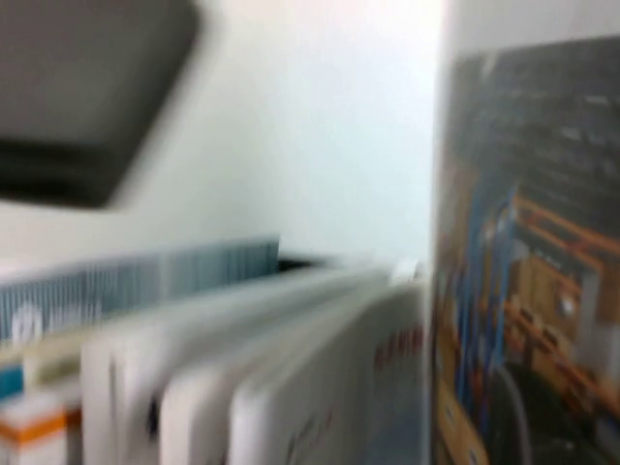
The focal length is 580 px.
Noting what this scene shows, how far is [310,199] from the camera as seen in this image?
16.84 inches

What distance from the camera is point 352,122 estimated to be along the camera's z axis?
41.6 cm

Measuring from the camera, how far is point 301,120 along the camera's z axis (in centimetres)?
42.4

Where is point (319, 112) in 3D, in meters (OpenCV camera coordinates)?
(0.012, -0.092, 0.421)

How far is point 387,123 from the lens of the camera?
1.338 feet

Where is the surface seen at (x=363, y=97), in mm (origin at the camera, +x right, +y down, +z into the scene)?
(43, -101, 412)

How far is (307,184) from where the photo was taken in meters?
0.427

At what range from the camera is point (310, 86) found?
0.421 meters

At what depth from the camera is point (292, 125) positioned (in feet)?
1.391

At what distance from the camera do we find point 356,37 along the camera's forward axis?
411mm

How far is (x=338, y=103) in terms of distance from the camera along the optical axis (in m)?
0.417
